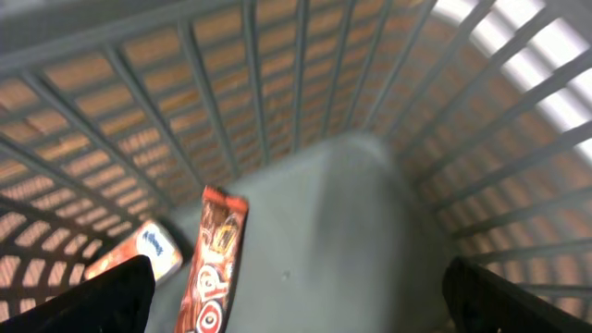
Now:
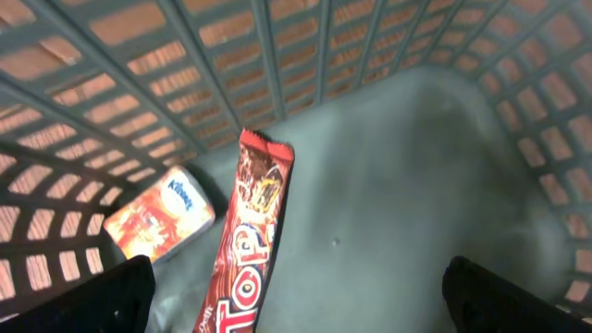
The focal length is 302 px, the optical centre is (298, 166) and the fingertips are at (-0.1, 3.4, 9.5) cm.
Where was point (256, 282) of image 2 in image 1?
[217, 313]
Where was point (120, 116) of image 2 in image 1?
[109, 181]
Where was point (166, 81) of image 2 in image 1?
[145, 155]
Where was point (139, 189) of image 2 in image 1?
[116, 241]
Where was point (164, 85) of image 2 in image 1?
[143, 158]
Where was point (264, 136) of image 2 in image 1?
[223, 191]
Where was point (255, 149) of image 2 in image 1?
[216, 202]
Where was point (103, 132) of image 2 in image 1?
[94, 194]
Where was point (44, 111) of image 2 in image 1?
[56, 180]
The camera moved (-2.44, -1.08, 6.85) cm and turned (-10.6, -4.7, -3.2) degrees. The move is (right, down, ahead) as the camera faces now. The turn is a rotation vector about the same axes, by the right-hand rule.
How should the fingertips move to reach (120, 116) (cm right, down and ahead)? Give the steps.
Same point in image 1: (109, 181)
Lens distortion: small
With the camera's turn undone = (109, 181) rotated by (10.6, 4.7, 3.2) degrees = (141, 116)
Shift in x = 141 - 120 = 21 px
Pixels from centre = 141 - 298 = -157 px
Depth = (focal length · move right - pixels from centre · move ahead) / shift = (302 · (-2.44) - (-157) · 6.85) / 21 = (-736.88 - (-1075.45)) / 21 = 338.57 / 21 = 16.1 cm
Right of the camera = (x - centre x) · depth / focal length = (120 - 298) · 16.1 / 302 = -9.5 cm
Down from the camera = (y - centre y) · depth / focal length = (116 - 166) · 16.1 / 302 = -2.7 cm
Offset = (right, down, depth) - fingertips = (-9.5, -2.7, 16.1) - (-0.1, 3.4, 9.5) = (-9.4, -6.1, 6.6) cm
Between the fingers? no
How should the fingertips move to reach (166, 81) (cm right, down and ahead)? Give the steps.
Same point in image 1: (145, 155)
Lens distortion: small
With the camera's turn undone = (145, 155) rotated by (10.6, 4.7, 3.2) degrees = (174, 92)
Shift in y = 92 - 81 = 11 px
Pixels from centre = 92 - 166 = -74 px
Depth = (focal length · move down - pixels from centre · move ahead) / shift = (302 · (-1.08) - (-74) · 6.85) / 11 = (-326.16 - (-506.9)) / 11 = 180.74 / 11 = 16.4 cm
Right of the camera = (x - centre x) · depth / focal length = (166 - 298) · 16.4 / 302 = -7.2 cm
Down from the camera = (y - centre y) · depth / focal length = (81 - 166) · 16.4 / 302 = -4.6 cm
Offset = (right, down, depth) - fingertips = (-7.2, -4.6, 16.4) - (-0.1, 3.4, 9.5) = (-7.1, -8.0, 6.9) cm
Between the fingers? no
